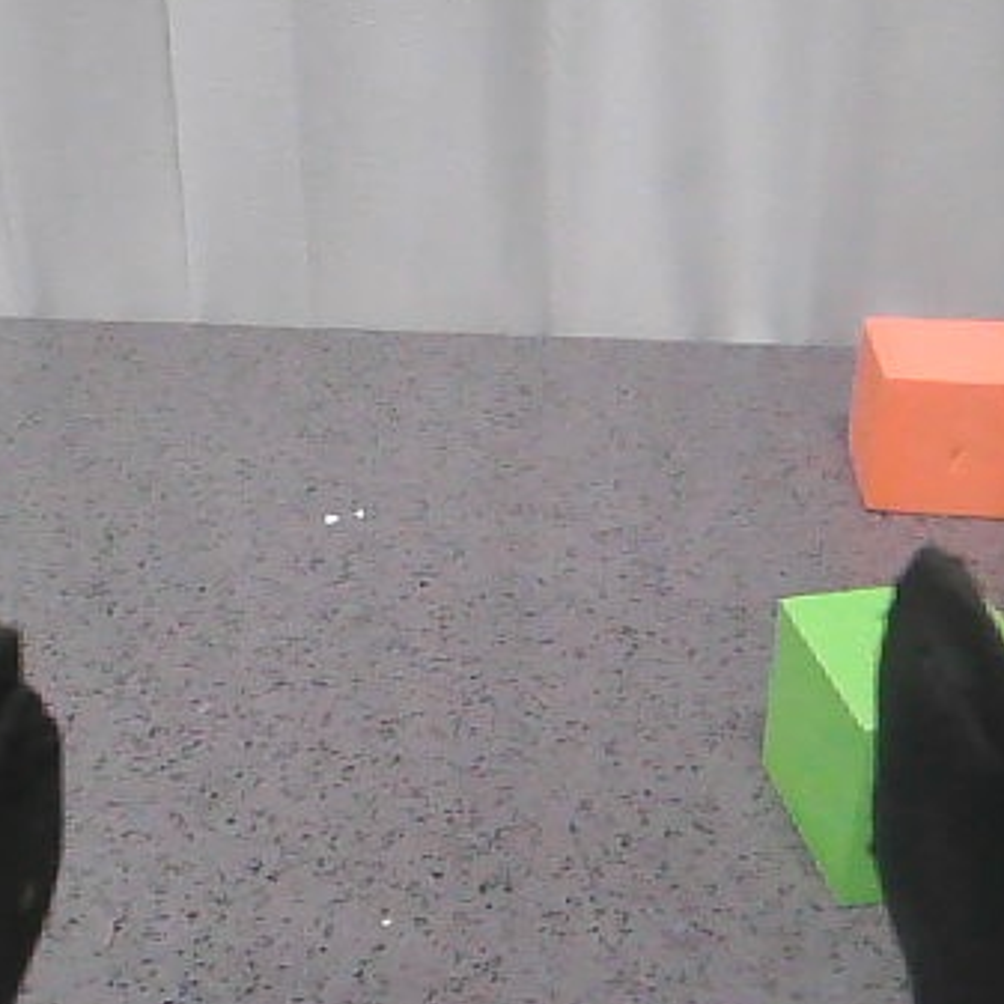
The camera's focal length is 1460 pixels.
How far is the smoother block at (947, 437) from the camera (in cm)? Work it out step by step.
Physical size ≈ 7.9 cm
Edge pixels: (943, 514), (955, 321)
Apparent size = √((955 − 943)² + (514 − 321)²) = 193 px
Distance from the camera = focal length × physical size / apparent size = 1460 × 7.9 / 193 = 59.8 cm
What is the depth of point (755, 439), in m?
0.644
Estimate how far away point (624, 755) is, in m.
0.459
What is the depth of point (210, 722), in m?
0.473
